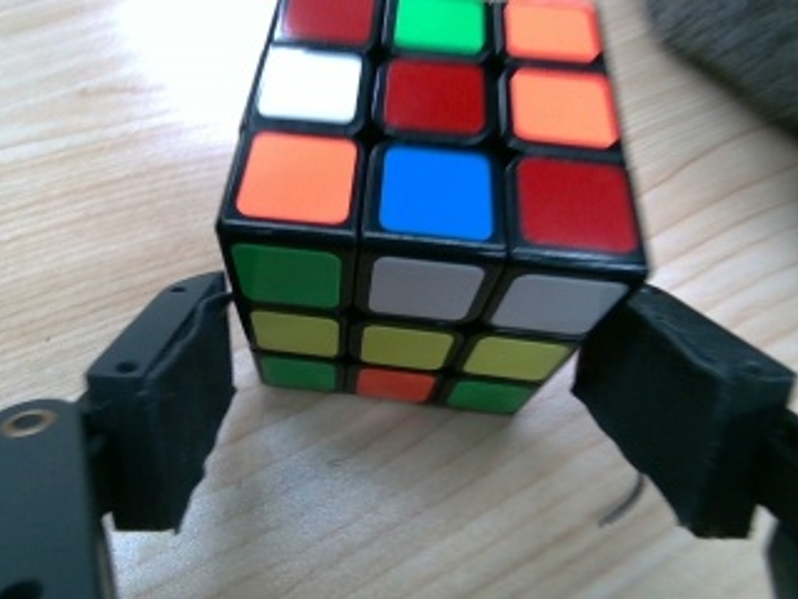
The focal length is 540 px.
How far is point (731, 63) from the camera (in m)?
0.16
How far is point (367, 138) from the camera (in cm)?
7.0
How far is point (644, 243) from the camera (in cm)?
6.3
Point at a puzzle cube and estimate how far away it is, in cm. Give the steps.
Pixel: (435, 213)
Opposite edges: (223, 207), (634, 207)
Apparent size = 634 − 223 = 411 px
Physical size ≈ 4.9 cm
Distance = focal length × physical size ÷ apparent size = 540 × 4.9 ÷ 411 = 6.4 cm
